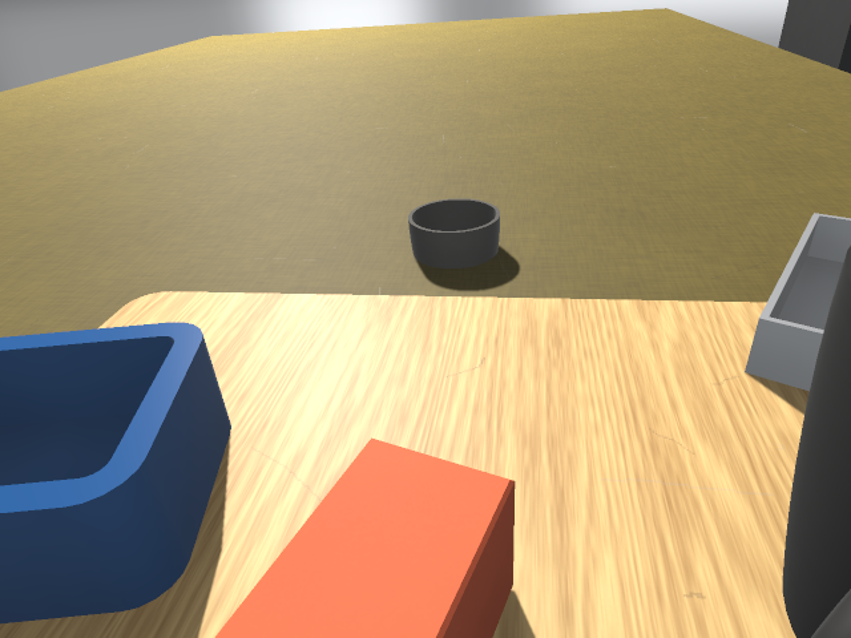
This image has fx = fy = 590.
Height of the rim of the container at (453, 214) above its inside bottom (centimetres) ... 1.4 cm
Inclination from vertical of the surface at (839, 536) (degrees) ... 6 degrees
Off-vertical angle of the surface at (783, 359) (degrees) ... 0 degrees
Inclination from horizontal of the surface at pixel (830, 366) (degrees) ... 87 degrees
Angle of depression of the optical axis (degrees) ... 31 degrees
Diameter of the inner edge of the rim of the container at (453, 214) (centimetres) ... 4.1 cm
